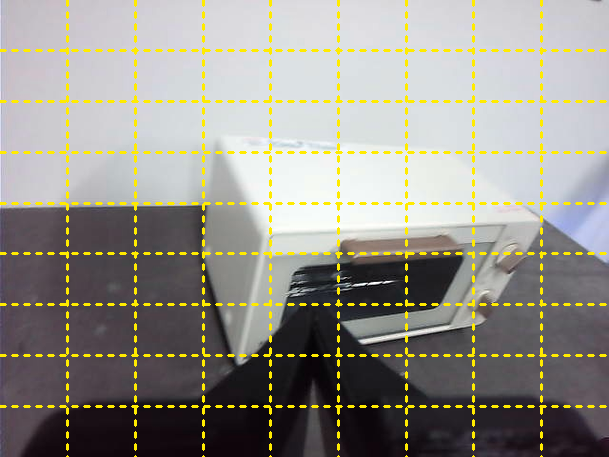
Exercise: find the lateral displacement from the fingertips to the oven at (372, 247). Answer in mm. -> 57 mm to the right
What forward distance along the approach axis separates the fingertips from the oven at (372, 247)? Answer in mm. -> 277 mm
